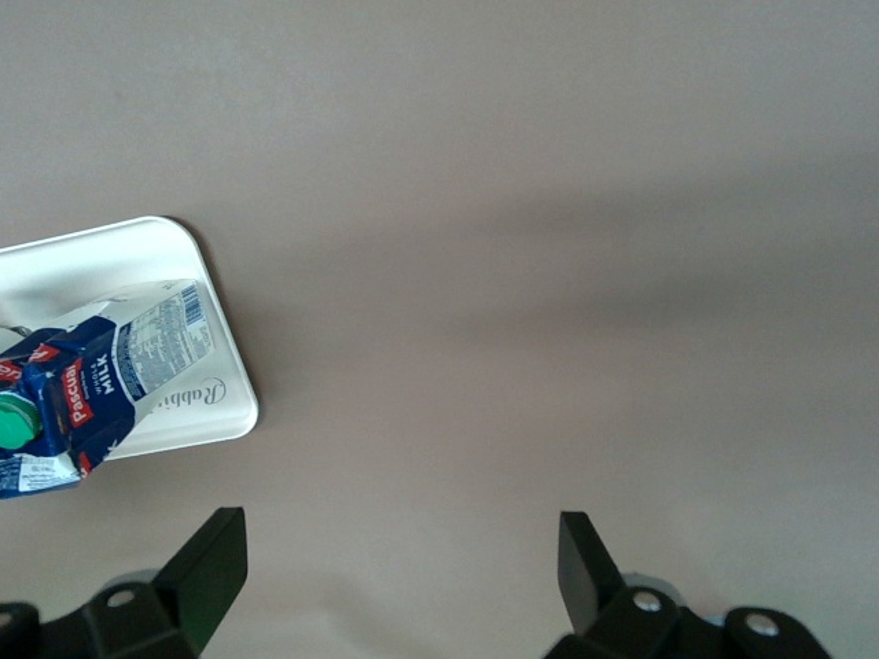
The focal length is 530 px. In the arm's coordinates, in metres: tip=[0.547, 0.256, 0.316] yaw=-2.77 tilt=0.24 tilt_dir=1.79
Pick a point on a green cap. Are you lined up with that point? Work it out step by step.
Green cap: pixel (19, 418)
Going straight down, the gripper lands at: (440, 273)
Offset right in the picture ≈ -0.231 m
Offset up in the picture ≈ -0.034 m
Picture right, in the arm's axes = (cos(yaw), sin(yaw)) = (cos(-2.77), sin(-2.77)) = (-0.932, -0.363)
Picture up, in the arm's axes = (-sin(yaw), cos(yaw)) = (0.363, -0.932)
Move = offset right * picture right + offset up * picture up = -0.231 * (-0.932, -0.363) + (-0.034) * (0.363, -0.932) = (0.203, 0.116) m
New position = tip + move = (0.547, 0.256) + (0.203, 0.116) = (0.750, 0.372) m
Distance to move = sqrt(0.203^2 + 0.116^2) = 0.234 m
Lined up (within 0.02 m)? 0.234 >= 0.02, so no
